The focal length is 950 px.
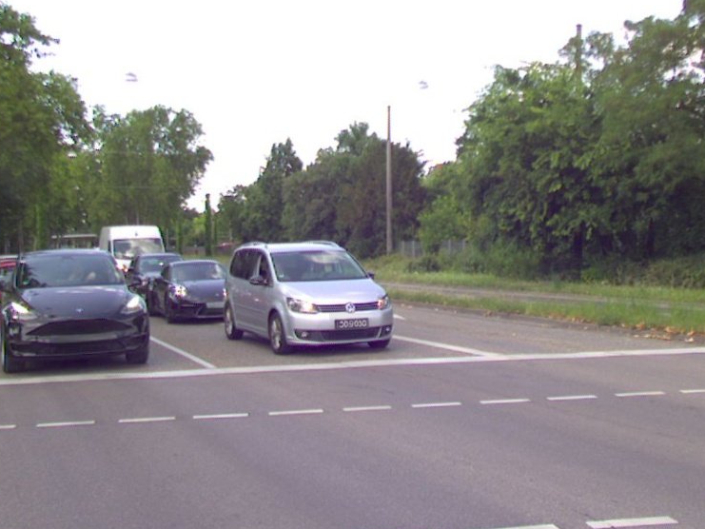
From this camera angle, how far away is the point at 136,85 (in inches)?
1407

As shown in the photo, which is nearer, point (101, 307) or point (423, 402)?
point (423, 402)

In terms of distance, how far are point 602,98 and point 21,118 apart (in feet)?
81.9

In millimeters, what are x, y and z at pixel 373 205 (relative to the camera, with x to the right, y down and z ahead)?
(1497, -4041, 67017)

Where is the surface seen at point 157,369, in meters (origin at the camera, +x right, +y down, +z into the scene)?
(-2.66, 1.39, 13.00)

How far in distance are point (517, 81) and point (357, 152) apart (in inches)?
1594

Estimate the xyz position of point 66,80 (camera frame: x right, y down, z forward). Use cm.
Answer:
(-1373, -860, 4545)

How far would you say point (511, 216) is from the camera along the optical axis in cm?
3590

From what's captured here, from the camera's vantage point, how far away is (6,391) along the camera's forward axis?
1116cm

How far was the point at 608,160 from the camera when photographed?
110 feet

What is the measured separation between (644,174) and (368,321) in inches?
905

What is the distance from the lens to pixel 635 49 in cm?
2994

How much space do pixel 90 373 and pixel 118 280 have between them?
5.49 ft

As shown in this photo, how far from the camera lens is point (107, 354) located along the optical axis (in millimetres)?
12447

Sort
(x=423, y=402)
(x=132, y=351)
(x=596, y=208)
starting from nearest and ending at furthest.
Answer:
(x=423, y=402) → (x=132, y=351) → (x=596, y=208)

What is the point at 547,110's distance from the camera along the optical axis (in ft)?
119

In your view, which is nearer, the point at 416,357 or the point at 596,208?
the point at 416,357

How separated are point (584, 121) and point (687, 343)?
2358cm

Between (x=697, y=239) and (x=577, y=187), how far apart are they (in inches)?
182

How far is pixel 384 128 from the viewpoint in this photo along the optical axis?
219ft

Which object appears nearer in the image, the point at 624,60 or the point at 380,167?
the point at 624,60

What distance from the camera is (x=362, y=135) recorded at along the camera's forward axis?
256 feet

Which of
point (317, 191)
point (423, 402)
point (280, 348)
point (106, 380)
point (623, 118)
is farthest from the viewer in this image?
point (317, 191)
